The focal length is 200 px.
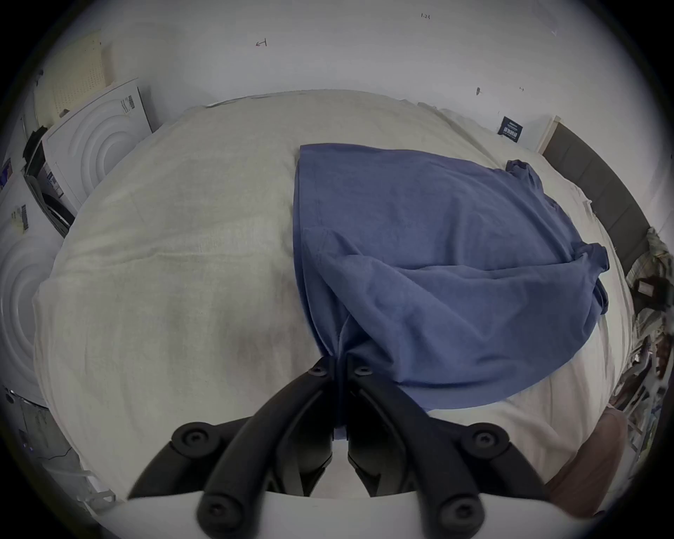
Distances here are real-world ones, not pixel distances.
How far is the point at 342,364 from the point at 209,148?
1.320 feet

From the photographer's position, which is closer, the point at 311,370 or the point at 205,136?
the point at 311,370

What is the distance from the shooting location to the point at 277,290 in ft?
0.49

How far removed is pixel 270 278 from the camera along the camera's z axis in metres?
0.15

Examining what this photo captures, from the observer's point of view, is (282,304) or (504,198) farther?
(504,198)

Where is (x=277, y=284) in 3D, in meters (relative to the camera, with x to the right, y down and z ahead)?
(-0.047, 0.011, 0.153)

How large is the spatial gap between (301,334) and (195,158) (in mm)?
351

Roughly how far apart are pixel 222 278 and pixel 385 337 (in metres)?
0.14

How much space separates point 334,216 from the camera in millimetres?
187

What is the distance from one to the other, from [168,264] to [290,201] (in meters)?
0.14

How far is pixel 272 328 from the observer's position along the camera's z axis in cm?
13.6

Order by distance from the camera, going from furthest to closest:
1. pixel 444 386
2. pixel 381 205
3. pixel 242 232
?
pixel 381 205, pixel 242 232, pixel 444 386

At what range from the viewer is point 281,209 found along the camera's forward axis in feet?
0.63

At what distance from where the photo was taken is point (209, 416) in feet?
0.32

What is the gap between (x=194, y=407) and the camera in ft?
0.32

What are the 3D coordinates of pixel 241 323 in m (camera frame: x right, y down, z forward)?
(-0.071, 0.040, 0.135)

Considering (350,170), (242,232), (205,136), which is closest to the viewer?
(242,232)

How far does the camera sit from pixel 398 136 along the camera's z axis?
0.32 m

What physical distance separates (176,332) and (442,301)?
0.22 meters

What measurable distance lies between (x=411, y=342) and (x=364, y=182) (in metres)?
0.18

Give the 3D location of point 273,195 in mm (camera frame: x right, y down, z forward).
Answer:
(-70, -83, 204)

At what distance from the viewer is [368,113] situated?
398mm

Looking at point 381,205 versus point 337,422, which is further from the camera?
point 381,205
